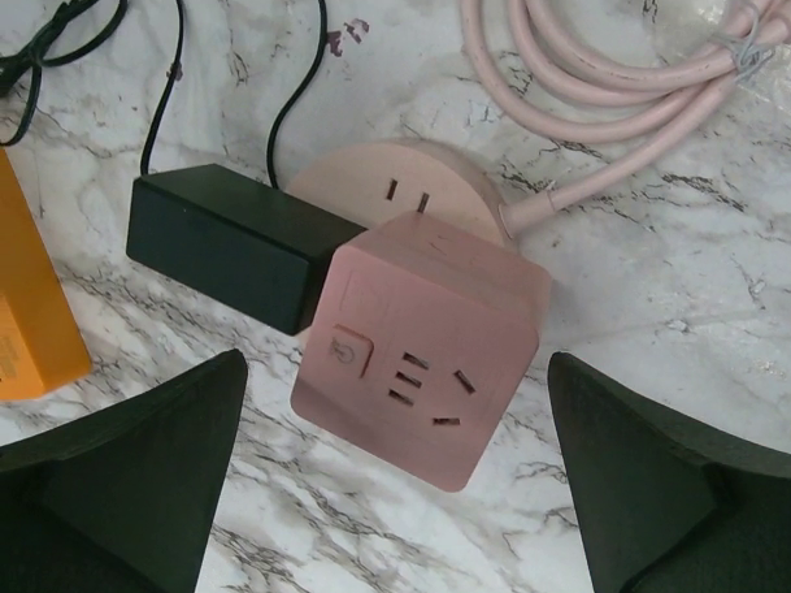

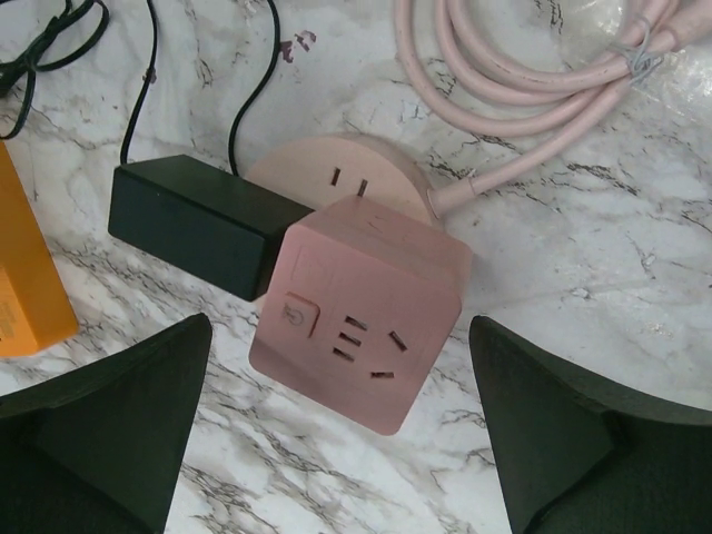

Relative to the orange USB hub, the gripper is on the right.
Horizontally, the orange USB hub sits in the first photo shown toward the left.
